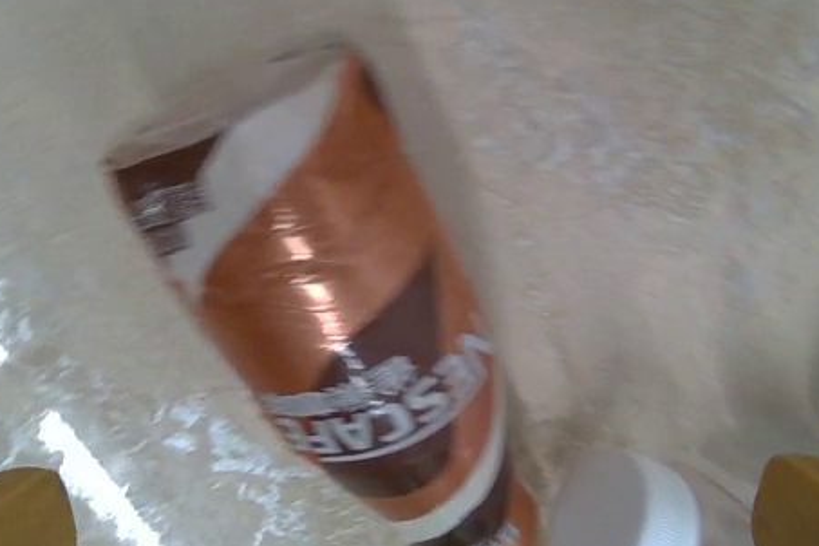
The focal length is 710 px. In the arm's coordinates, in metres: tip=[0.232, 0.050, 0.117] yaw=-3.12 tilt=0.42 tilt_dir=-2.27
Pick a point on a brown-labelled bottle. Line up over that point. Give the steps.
Brown-labelled bottle: at (337, 351)
Spot straight below the gripper: (340, 384)
Gap right in the picture: about -0.001 m
Gap up in the picture: about 0.007 m
Picture right, in the arm's axes = (cos(yaw), sin(yaw)) = (cos(-3.12), sin(-3.12)) = (-1.000, -0.022)
Picture up, in the arm's axes = (-sin(yaw), cos(yaw)) = (0.022, -1.000)
Move = gap right * picture right + gap up * picture up = -0.001 * (-1.000, -0.022) + 0.007 * (0.022, -1.000) = (0.001, -0.007) m
New position = tip + move = (0.232, 0.050) + (0.001, -0.007) = (0.233, 0.043) m
Distance to move = sqrt(0.001^2 + (-0.007)^2) = 0.007 m
Already lined up (within 0.02 m)? 0.007 < 0.02, so yes
